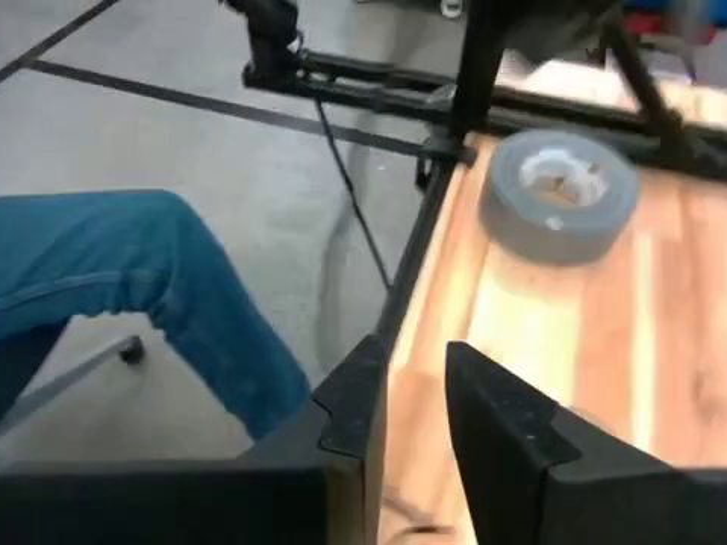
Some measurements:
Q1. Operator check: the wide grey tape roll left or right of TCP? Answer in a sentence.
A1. That's right.

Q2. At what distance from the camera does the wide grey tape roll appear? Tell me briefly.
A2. Roughly 47.5 cm from the viewpoint.

